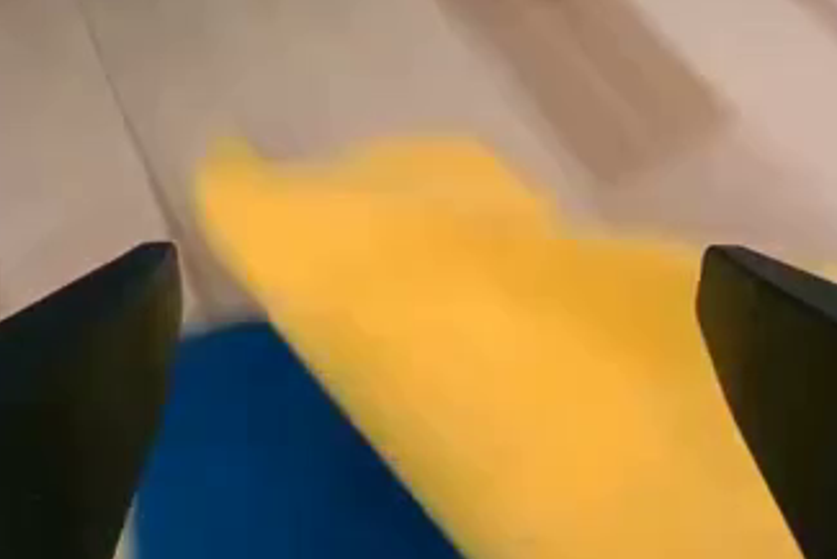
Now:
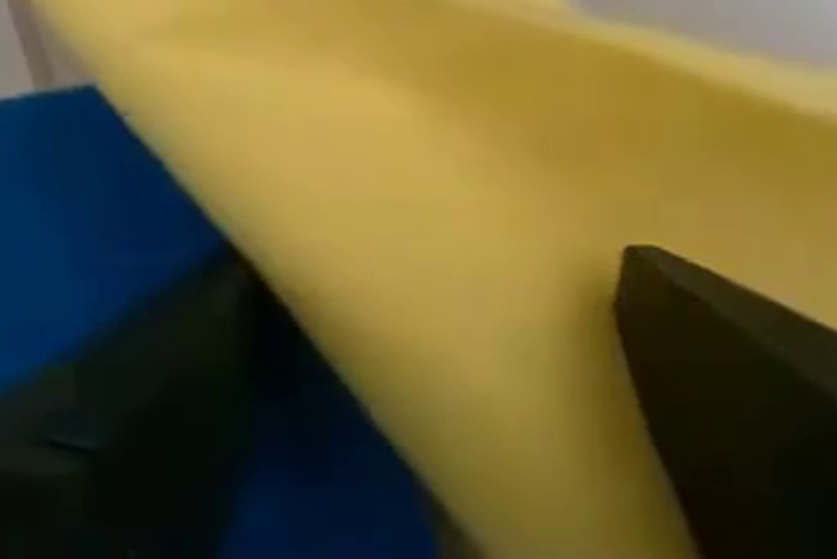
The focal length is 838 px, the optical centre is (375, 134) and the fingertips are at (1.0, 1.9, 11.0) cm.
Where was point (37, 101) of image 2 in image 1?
[223, 337]
